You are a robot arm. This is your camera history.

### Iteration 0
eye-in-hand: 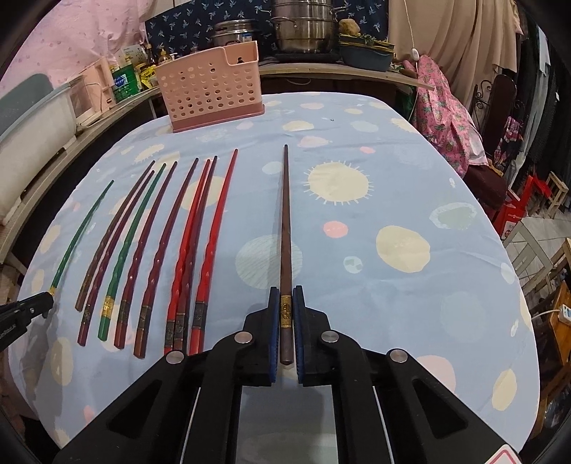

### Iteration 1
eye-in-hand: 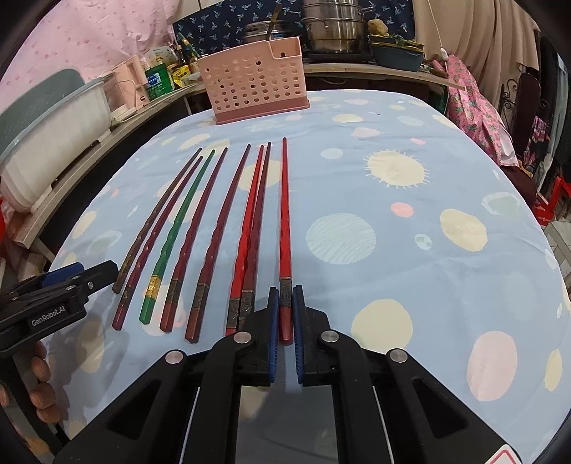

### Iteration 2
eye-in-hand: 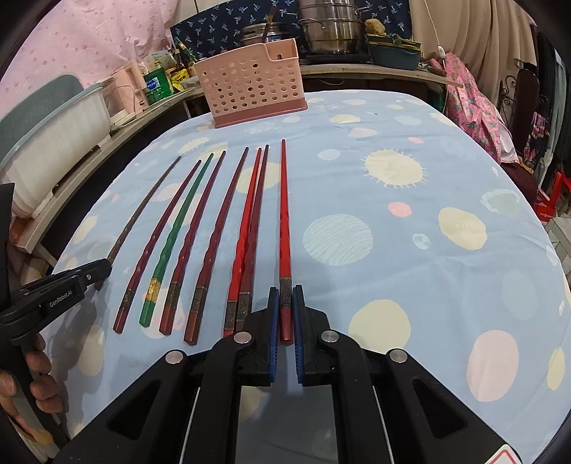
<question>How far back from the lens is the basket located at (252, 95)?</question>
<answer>33.4 cm</answer>
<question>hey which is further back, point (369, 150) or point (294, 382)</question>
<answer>point (369, 150)</answer>
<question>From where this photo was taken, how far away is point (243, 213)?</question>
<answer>18.7 cm</answer>
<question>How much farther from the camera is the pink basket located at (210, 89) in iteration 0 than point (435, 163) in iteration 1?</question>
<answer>10.8 cm</answer>
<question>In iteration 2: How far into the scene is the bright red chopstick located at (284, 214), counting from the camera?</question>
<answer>17.4 cm</answer>
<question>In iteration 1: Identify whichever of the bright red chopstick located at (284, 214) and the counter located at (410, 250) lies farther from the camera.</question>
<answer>the bright red chopstick</answer>
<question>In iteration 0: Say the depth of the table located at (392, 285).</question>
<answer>13.9 cm</answer>
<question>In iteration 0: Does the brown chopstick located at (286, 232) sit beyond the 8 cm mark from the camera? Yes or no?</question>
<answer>yes</answer>
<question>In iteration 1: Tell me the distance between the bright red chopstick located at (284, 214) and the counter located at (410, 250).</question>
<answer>9.8 cm</answer>
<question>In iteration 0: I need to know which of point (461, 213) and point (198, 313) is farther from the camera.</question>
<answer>point (461, 213)</answer>
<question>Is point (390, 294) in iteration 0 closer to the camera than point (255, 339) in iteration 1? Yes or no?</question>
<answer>no</answer>
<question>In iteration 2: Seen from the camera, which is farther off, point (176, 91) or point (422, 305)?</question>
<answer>point (176, 91)</answer>
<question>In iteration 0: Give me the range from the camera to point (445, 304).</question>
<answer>12.3 cm</answer>
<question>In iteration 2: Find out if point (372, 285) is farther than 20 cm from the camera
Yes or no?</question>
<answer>no</answer>
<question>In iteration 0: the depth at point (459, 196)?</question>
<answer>19.1 cm</answer>
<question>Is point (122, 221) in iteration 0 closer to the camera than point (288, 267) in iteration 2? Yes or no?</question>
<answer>no</answer>
